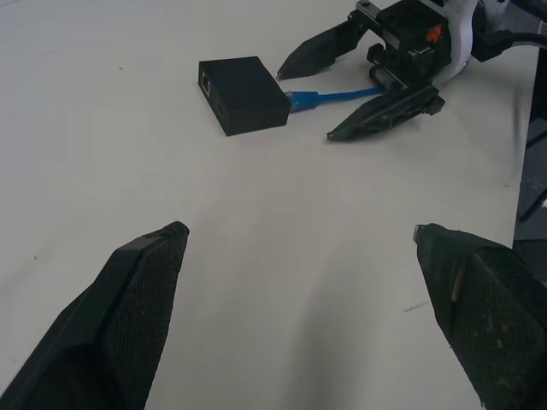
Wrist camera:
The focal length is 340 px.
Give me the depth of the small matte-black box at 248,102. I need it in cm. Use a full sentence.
From the lens, the small matte-black box at 248,102 is about 21.4 centimetres away.
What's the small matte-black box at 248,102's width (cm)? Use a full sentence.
The real width of the small matte-black box at 248,102 is roughly 4.9 centimetres.
